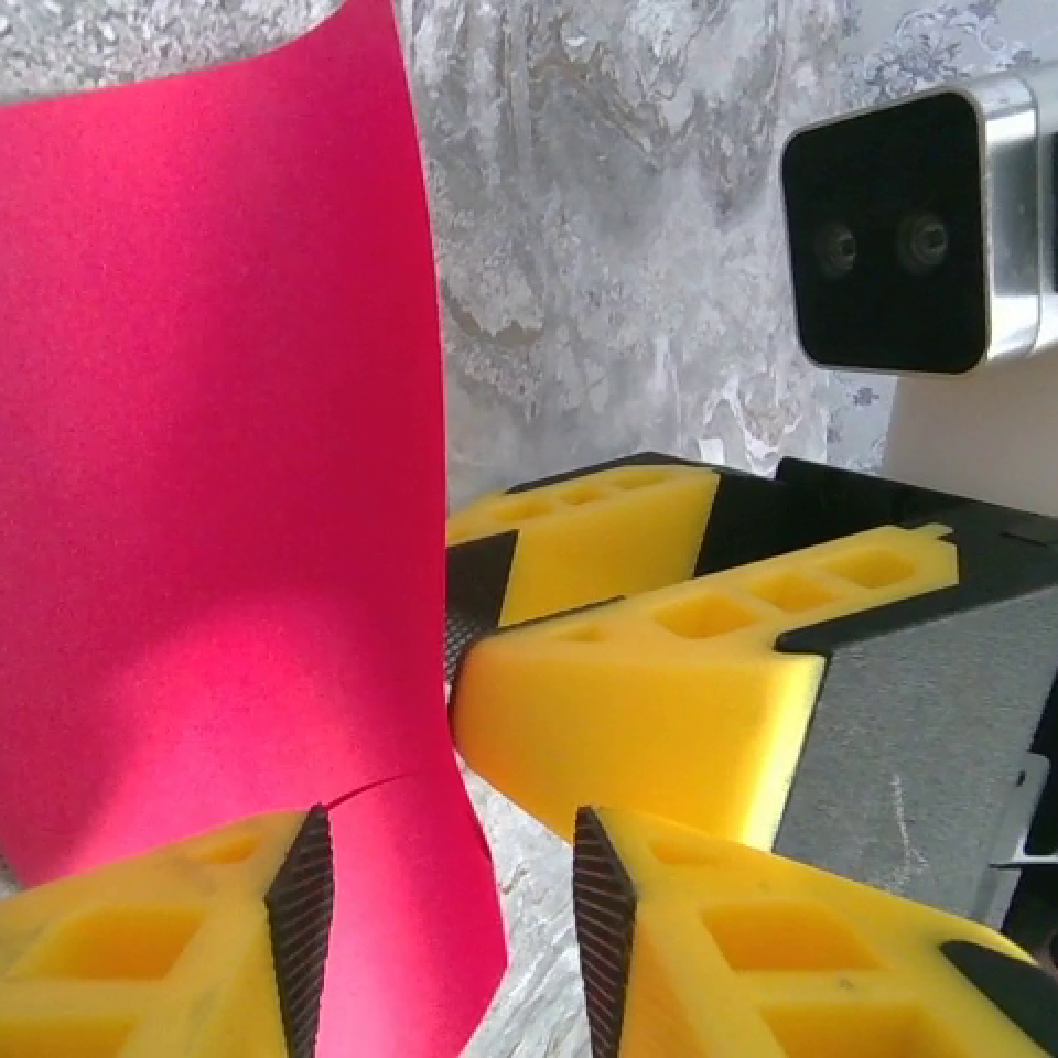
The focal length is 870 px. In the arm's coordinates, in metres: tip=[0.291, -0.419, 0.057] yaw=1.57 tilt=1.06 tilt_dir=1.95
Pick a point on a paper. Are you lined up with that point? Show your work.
Paper: pixel (84, 364)
Spot straight below the gripper: (208, 783)
Gap right in the picture ~ -0.016 m
Gap up in the picture ~ 0.052 m
Picture right, in the arm's axes = (cos(yaw), sin(yaw)) = (cos(1.57), sin(1.57)) = (0.001, 1.000)
Picture up, in the arm's axes = (-sin(yaw), cos(yaw)) = (-1.000, 0.001)
Move = gap right * picture right + gap up * picture up = -0.016 * (0.001, 1.000) + 0.052 * (-1.000, 0.001) = (-0.052, -0.016) m
Target = tip + move = (0.291, -0.419) + (-0.052, -0.016) = (0.239, -0.435) m
Length of the move = sqrt((-0.052)**2 + (-0.016)**2) = 0.054 m
Lined up (within 0.02 m)? 0.054 >= 0.02, so no
